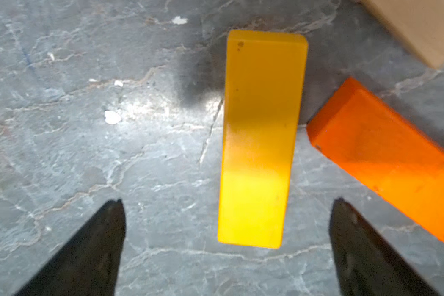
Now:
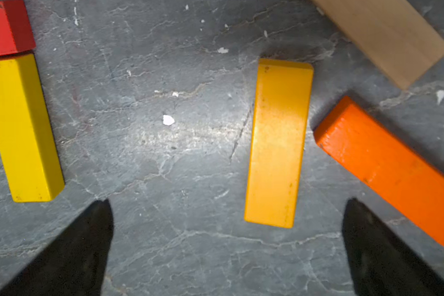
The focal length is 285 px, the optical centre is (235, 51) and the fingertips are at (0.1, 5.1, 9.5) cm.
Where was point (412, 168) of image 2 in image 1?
[438, 169]
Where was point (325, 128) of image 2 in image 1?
[322, 120]
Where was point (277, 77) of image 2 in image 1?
[255, 55]
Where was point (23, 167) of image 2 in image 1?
out of view
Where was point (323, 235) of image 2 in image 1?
[318, 247]
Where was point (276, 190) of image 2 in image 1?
[258, 200]
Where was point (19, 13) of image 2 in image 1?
out of view
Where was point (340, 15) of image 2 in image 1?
out of view
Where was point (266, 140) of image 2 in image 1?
[243, 139]
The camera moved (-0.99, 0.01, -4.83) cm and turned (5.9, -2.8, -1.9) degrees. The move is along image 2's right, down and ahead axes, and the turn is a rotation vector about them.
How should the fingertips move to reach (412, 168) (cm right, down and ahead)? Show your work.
In image 1: (438, 169)
Lens distortion: small
Corrected for the turn = (438, 169) rotated by (-5.9, 2.8, 1.9) degrees = (466, 218)
Parallax in x = 466 - 412 = 54 px
Pixels from centre = 466 - 235 = 231 px
Depth = (focal length * move right - pixels from centre * move ahead) / parallax = (285 * (-0.99) - 231 * (-4.83)) / 54 = (-282.15 - (-1115.73)) / 54 = 833.58 / 54 = 15.4 cm
Right of the camera ~ 9.6 cm
Down from the camera ~ 6.0 cm
From the fingertips = (right, down, depth) - fingertips = (9.6, 6.0, 15.4) - (0.1, 5.1, 9.5) = (9.5, 0.9, 5.9) cm
Would closing now pinch that exact spot? no
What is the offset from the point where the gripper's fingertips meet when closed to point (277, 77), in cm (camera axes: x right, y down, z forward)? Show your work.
In image 1: (255, 55)
Lens distortion: small, but non-square pixels can throw off triangulation
Estimated depth ~ 15.2 cm
Right of the camera = (x - centre x) * depth / focal length = (277 - 235) * 15.2 / 285 = 2.2 cm
Down from the camera = (y - centre y) * depth / focal length = (77 - 51) * 15.2 / 285 = 1.4 cm
From the fingertips = (right, down, depth) - fingertips = (2.2, 1.4, 15.2) - (0.1, 5.1, 9.5) = (2.1, -3.7, 5.7) cm
Would closing now pinch that exact spot? no
